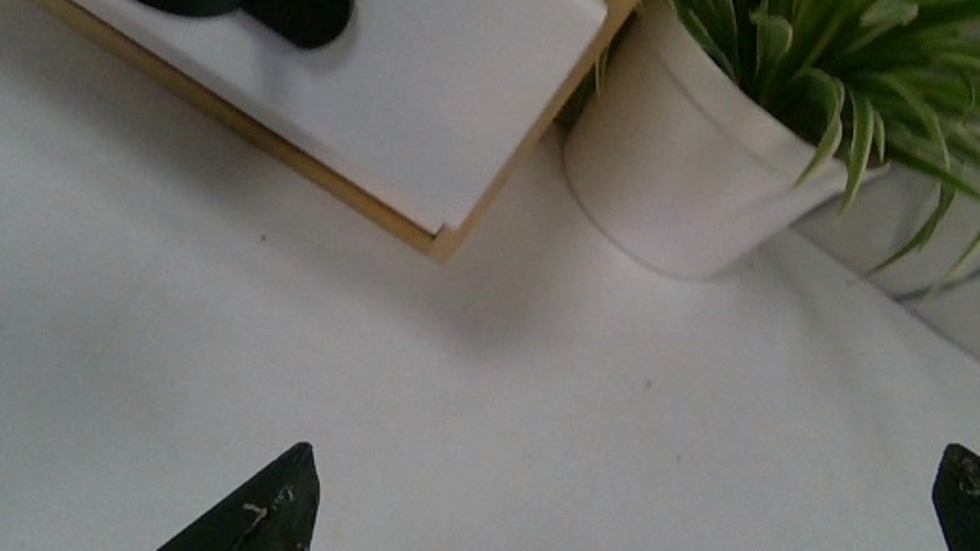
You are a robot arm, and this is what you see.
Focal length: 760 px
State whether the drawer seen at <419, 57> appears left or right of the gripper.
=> Left, as far as I can tell.
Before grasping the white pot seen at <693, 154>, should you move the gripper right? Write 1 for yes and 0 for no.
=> 1
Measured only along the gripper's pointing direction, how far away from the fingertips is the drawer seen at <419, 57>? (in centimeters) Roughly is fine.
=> About 12 cm, forward only.
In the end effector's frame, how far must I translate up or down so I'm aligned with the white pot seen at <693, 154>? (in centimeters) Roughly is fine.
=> Go 7 cm down.
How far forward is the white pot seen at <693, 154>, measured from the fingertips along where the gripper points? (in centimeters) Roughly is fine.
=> I'd say 32 cm.
